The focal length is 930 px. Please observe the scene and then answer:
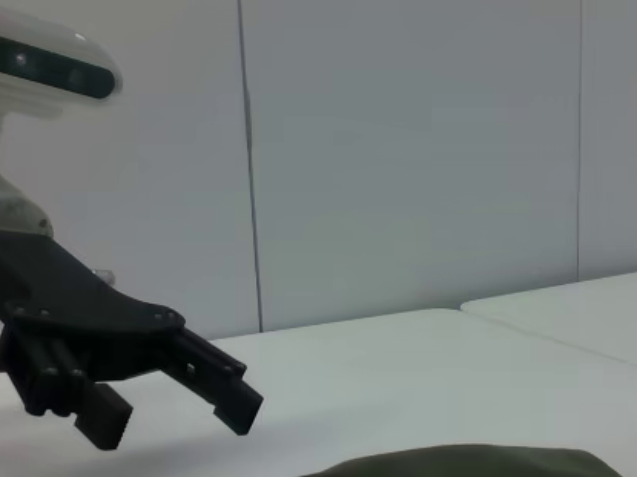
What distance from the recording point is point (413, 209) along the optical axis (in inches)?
38.11

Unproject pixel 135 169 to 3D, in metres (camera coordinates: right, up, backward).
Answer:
(-0.163, 0.062, -0.840)

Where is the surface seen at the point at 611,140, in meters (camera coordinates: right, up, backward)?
(0.336, 0.113, -1.066)

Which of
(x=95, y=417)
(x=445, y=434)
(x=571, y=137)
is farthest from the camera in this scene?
(x=571, y=137)

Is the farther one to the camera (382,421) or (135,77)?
(135,77)

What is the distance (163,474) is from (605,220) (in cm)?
69.0

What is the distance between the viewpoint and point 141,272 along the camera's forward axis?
853mm

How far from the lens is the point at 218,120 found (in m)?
0.867

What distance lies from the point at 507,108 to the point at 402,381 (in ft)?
1.307

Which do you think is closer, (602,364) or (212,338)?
(602,364)

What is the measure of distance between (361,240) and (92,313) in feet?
1.631

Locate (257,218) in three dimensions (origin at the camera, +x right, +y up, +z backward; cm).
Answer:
(-5.9, 1.9, -89.5)

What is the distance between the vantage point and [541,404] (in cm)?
65.0

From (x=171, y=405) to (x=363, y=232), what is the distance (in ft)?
1.065

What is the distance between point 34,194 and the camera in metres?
0.806

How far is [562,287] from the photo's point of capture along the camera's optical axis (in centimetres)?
103.3

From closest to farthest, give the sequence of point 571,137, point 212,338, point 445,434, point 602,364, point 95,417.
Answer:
point 95,417, point 445,434, point 602,364, point 212,338, point 571,137

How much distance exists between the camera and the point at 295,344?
2.802 feet

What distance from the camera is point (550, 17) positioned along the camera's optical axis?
1.005 metres

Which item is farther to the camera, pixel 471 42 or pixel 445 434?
pixel 471 42

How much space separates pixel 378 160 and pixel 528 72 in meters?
0.202

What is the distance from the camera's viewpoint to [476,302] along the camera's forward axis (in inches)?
38.54

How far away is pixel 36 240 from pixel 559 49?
67.7 centimetres
